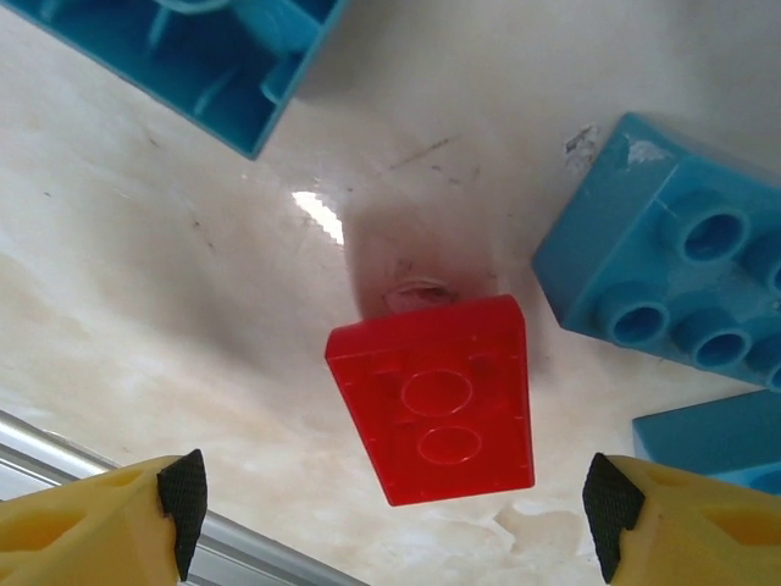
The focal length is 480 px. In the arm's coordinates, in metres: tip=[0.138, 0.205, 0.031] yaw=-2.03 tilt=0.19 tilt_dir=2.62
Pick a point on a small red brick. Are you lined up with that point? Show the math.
Small red brick: pixel (435, 398)
Going straight down, the gripper lands at: (394, 464)
Gap right in the picture: about 0.007 m
Gap up in the picture: about 0.019 m
Picture right, in the arm's axes = (cos(yaw), sin(yaw)) = (cos(-2.03), sin(-2.03)) = (-0.443, -0.896)
Picture up, in the arm's axes = (-sin(yaw), cos(yaw)) = (0.896, -0.443)
Move = gap right * picture right + gap up * picture up = 0.007 * (-0.443, -0.896) + 0.019 * (0.896, -0.443) = (0.014, -0.015) m
Target = tip + move = (0.138, 0.205) + (0.014, -0.015) = (0.152, 0.190) m
Distance to move = sqrt(0.014^2 + (-0.015)^2) = 0.021 m
Lined up (within 0.02 m)? 0.021 >= 0.02, so no
